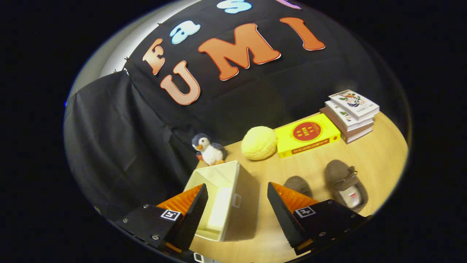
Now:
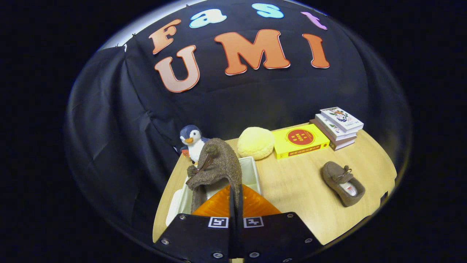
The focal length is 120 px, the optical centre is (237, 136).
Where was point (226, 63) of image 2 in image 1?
[217, 69]
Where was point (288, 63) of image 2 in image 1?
[277, 53]
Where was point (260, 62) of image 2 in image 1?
[249, 60]
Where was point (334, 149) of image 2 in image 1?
[346, 141]
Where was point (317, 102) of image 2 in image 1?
[325, 87]
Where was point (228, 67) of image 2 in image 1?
[221, 73]
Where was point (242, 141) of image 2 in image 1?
[244, 142]
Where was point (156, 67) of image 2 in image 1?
[161, 86]
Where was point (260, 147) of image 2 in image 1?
[259, 147]
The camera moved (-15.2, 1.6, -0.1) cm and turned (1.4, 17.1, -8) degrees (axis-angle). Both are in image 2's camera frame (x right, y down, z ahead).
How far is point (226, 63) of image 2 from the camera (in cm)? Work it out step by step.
Match in image 1: (217, 69)
Lens distortion: too large to triangulate
Depth ~ 53.0 cm
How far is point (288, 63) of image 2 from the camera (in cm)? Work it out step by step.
Match in image 1: (277, 53)
Lens distortion: too large to triangulate
Depth ~ 50.2 cm
